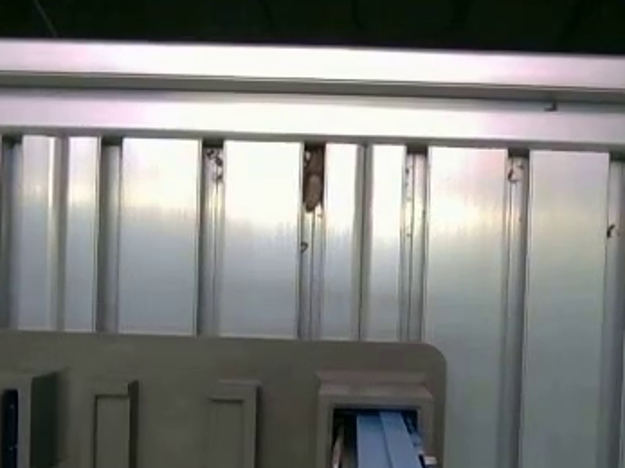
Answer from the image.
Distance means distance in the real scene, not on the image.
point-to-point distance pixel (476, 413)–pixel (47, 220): 18.6 centimetres.
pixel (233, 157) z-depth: 28.7 centimetres.
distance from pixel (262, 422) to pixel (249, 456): 1.4 centimetres.
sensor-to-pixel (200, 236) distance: 28.8 centimetres.
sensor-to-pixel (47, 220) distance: 28.9 centimetres.
